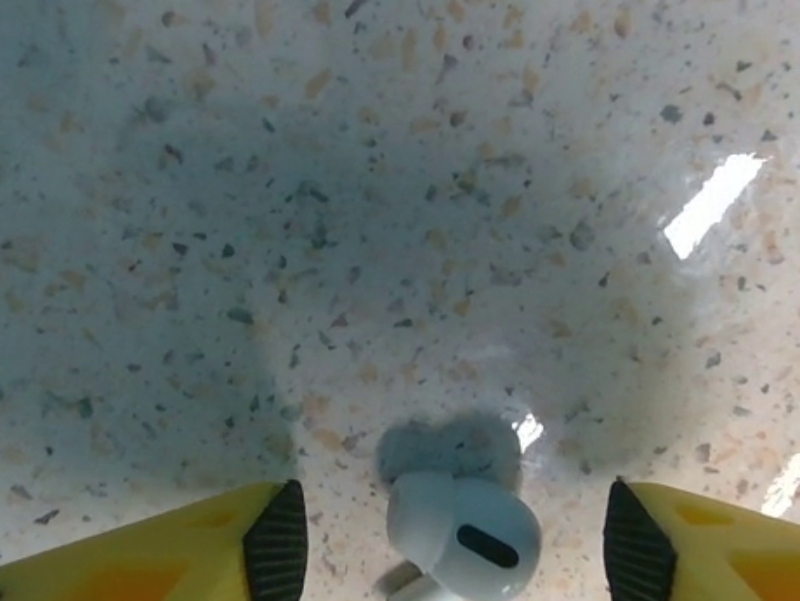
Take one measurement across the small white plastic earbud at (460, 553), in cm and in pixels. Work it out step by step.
Physical span: about 1.9 cm
Opposite edges: (400, 551), (539, 557)
Apparent span = sqrt((539 - 400)^2 + (557 - 551)^2) = 139 px
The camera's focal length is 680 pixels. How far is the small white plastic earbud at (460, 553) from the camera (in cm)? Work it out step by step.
Depth = focal length * physical span / apparent span = 680 * 1.9 / 139 = 9.3 cm
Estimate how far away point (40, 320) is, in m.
0.086
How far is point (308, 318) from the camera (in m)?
0.088
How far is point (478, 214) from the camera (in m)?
0.083
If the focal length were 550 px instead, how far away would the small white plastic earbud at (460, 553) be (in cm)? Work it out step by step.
Depth = focal length * physical span / apparent span = 550 * 1.9 / 139 = 7.5 cm
